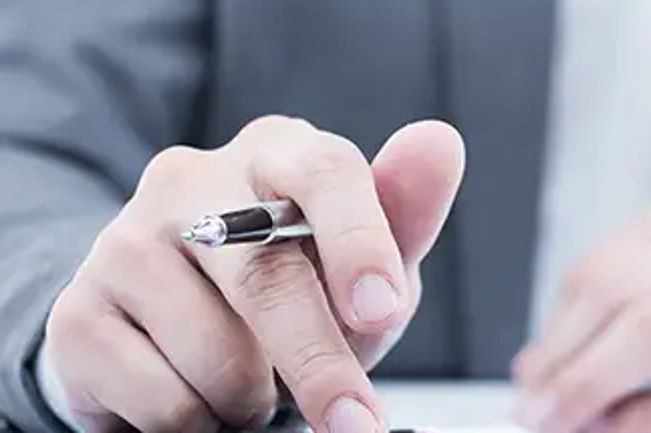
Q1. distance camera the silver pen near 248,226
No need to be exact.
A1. About 875 millimeters

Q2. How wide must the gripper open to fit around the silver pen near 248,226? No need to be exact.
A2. About 11 millimeters

